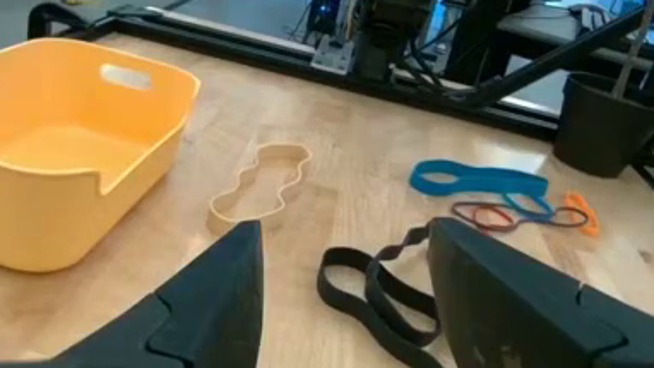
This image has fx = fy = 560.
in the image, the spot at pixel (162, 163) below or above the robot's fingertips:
above
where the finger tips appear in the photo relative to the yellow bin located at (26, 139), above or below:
below
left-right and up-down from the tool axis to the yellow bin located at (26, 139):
22.3 cm to the left, then 9.5 cm down
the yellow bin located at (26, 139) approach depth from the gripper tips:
31.7 cm
